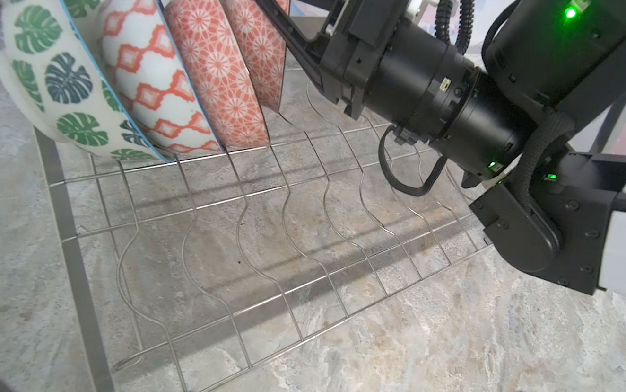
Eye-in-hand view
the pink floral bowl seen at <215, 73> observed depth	0.22 metres
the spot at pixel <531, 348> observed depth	0.30 metres
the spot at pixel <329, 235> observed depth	0.32 metres
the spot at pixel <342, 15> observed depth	0.19 metres
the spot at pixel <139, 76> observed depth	0.21 metres
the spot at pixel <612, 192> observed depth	0.15 metres
